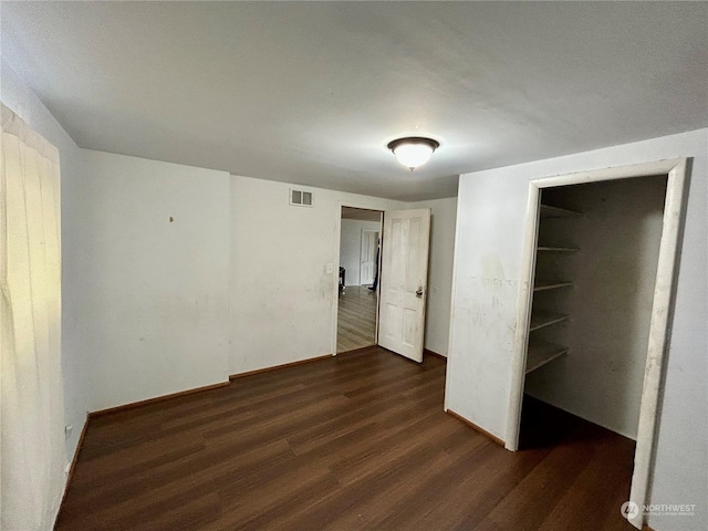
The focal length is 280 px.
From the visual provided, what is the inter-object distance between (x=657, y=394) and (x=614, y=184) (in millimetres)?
1903

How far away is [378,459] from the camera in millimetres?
2035

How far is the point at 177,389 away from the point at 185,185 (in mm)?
2036

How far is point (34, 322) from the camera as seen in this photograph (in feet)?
3.51

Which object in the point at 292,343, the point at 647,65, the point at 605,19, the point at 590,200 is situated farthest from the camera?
the point at 292,343

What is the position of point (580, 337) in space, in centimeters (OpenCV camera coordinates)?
(225, 72, 274)

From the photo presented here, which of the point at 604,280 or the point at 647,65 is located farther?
the point at 604,280

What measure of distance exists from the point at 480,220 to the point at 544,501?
6.65 feet

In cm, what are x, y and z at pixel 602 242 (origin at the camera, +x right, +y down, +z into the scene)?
(234, -21, 260)

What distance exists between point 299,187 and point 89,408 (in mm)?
2914

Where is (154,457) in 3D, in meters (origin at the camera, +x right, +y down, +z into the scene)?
(-1.44, 1.38, 1.98)

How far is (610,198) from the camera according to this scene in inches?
100

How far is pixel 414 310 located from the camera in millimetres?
3844

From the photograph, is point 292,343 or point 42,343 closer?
point 42,343

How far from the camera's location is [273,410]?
2598 millimetres

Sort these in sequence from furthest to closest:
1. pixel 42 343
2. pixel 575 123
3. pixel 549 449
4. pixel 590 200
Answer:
pixel 590 200, pixel 549 449, pixel 575 123, pixel 42 343

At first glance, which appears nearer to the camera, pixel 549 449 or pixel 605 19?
pixel 605 19

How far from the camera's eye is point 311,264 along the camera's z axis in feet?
12.0

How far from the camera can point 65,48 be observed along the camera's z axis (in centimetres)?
100

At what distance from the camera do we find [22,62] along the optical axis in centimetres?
108

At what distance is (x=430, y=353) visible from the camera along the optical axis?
4184 mm

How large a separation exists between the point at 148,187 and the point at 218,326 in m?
1.51

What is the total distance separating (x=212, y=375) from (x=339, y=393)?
1369 millimetres
